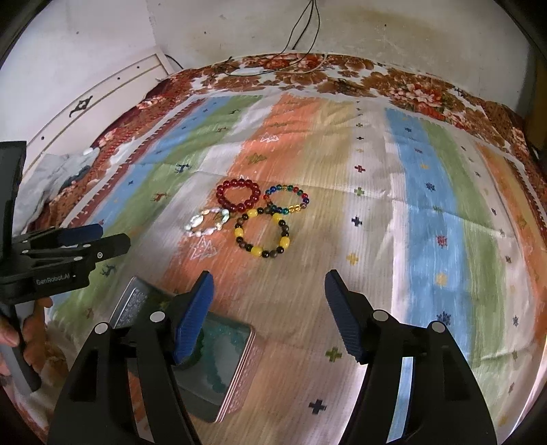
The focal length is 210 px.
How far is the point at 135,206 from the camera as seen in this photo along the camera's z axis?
1.106 ft

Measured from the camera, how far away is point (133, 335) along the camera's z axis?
0.062m

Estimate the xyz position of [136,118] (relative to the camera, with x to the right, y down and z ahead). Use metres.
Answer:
(-0.545, -0.423, 0.636)

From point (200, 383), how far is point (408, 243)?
30.2 cm

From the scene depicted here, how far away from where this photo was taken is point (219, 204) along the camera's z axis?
1.049 ft

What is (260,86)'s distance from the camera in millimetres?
644

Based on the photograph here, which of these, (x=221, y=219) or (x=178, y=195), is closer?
(x=221, y=219)

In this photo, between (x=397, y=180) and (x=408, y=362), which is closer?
(x=408, y=362)

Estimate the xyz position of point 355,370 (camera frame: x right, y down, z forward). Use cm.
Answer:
(8.0, 14.2, 15.5)

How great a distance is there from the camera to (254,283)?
0.235m

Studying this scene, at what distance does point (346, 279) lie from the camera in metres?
0.225

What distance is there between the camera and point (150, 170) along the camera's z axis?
40.1cm

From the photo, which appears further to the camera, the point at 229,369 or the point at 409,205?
the point at 409,205

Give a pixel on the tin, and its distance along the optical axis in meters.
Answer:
(236,393), 0.120 meters

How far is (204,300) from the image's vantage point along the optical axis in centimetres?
9.7

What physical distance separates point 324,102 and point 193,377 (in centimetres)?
65.1

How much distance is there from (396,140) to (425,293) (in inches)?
13.31

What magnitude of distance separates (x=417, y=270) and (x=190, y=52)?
1339 millimetres

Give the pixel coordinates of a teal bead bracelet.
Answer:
(218, 359)
